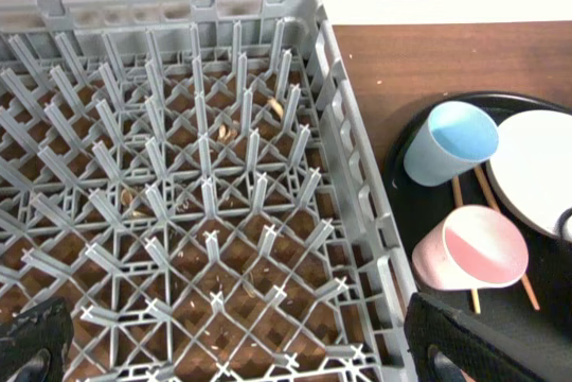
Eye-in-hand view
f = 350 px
<question>Which side edge, right or left, could the light blue cup located at column 456, row 142 reach with the shorter sideways trip?</question>
<answer>right</answer>
<question>After mirroring the image top-to-bottom, which would appear higher, the light blue cup located at column 456, row 142 or the pale pink cup located at column 469, row 256?</question>
<answer>the pale pink cup</answer>
<question>If I draw an arrow from the light blue cup located at column 456, row 142 to the gripper, does it point right or left?</question>
<answer>left</answer>
